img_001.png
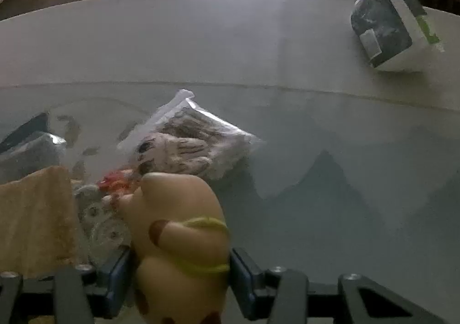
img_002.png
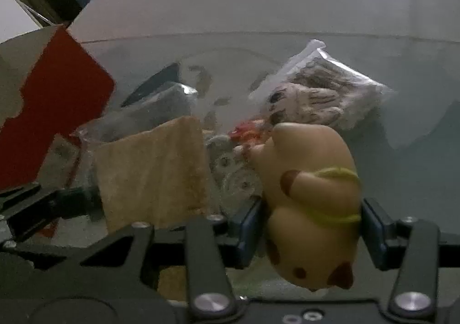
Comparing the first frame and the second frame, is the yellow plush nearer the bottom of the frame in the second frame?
No
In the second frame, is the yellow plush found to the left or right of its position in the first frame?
Right
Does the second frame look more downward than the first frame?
Yes
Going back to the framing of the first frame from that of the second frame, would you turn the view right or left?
Right
